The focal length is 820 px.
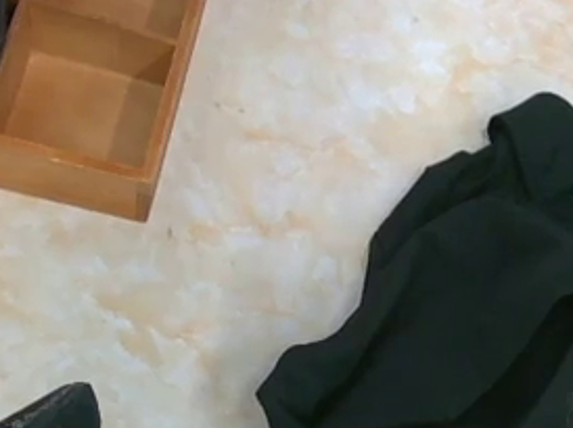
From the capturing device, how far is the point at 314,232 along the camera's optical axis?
1.558 feet

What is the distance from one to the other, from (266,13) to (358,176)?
0.406 ft

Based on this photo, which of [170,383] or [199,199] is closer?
[170,383]

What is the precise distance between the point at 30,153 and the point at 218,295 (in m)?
0.120

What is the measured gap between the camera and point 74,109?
1.558ft

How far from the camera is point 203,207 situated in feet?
1.538

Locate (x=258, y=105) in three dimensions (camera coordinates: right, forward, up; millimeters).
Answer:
(-16, 505, 64)

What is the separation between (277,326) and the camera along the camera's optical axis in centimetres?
44.5

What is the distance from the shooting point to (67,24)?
46.2 cm

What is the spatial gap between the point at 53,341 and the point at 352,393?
0.513 feet

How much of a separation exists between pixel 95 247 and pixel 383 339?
0.536ft

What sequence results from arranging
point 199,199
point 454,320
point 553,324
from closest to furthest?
point 553,324, point 454,320, point 199,199

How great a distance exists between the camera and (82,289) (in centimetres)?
43.5

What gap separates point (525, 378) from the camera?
340mm

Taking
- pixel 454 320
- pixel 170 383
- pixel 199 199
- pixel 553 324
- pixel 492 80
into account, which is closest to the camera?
pixel 553 324

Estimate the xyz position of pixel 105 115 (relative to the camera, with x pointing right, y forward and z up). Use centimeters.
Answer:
(-10.2, 47.7, 5.4)

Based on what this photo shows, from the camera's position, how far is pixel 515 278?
377mm

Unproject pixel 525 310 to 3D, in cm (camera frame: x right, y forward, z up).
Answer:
(10.4, 34.6, -4.2)

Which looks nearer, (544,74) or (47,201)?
(47,201)

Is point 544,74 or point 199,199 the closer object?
point 199,199

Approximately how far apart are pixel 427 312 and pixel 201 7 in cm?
23.4

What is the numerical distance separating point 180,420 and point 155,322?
0.054 m

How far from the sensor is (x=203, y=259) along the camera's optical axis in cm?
45.5
